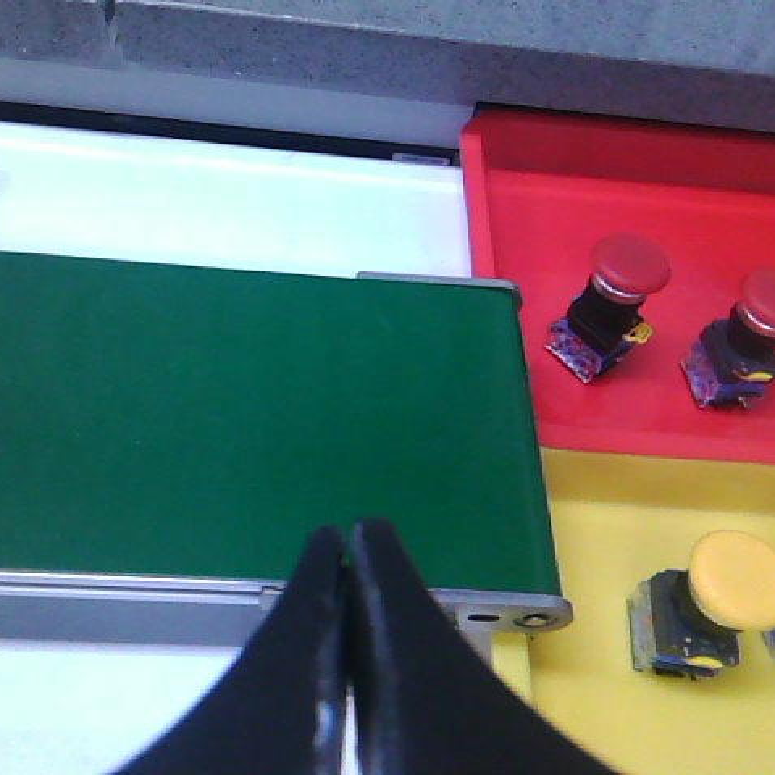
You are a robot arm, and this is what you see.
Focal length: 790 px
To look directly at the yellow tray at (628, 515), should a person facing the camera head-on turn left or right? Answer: Left.
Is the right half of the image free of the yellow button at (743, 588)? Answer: No.
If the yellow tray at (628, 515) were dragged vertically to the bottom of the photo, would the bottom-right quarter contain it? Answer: Yes.
